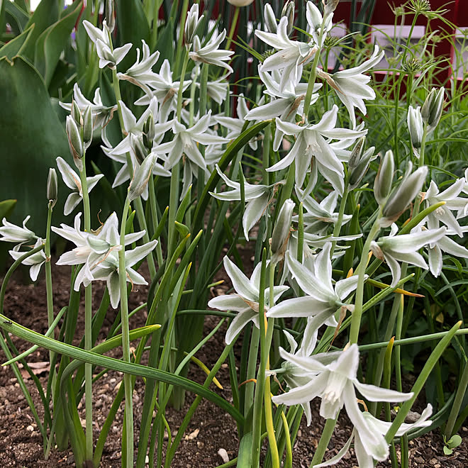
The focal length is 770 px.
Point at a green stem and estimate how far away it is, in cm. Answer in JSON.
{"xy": [361, 282], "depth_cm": 32.8}
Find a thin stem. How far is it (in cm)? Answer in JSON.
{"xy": [125, 344], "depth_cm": 41.5}
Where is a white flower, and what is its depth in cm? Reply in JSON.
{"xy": [338, 391], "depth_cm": 31.3}
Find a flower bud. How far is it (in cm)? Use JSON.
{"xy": [281, 230], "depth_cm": 34.6}
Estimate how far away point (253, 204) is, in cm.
46.5
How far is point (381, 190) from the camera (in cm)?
32.1
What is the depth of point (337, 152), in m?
0.447
